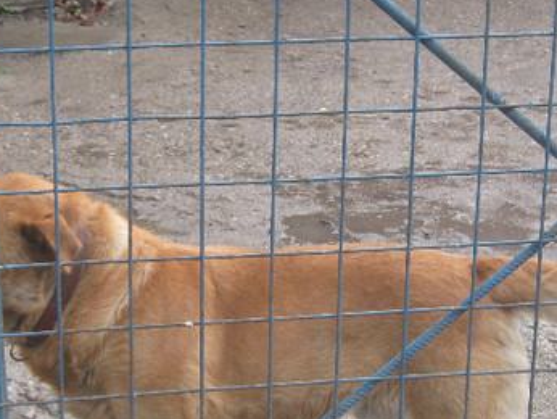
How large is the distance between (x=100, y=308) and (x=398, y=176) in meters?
0.97

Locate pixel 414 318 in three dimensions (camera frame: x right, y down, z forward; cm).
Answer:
(39, 31, 333)

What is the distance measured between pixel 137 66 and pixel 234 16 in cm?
176

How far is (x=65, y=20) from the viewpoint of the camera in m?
9.93

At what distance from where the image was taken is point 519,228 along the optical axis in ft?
20.4

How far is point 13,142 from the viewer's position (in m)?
7.05

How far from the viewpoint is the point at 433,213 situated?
6256 millimetres

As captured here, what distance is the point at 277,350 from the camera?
3.38 m

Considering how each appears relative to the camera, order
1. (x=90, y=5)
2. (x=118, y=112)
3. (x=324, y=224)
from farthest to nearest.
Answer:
1. (x=90, y=5)
2. (x=118, y=112)
3. (x=324, y=224)

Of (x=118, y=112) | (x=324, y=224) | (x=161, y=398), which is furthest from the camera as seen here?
(x=118, y=112)

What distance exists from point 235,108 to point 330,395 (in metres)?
4.96

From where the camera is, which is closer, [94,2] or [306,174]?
[306,174]

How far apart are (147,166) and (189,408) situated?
3781 millimetres

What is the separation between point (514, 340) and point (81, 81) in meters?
5.67

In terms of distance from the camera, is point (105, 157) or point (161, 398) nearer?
point (161, 398)

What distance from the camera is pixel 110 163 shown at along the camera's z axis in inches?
270

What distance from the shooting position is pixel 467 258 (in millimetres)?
3599

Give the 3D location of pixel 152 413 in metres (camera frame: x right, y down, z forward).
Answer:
(-0.35, 0.56, 3.14)

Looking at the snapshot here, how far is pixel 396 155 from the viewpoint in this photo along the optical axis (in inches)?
285

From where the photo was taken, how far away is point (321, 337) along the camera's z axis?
133 inches

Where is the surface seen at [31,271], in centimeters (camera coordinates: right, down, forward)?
(-70, 17, 322)

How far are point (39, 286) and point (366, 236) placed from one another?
2.99 m

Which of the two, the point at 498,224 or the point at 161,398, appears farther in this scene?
the point at 498,224
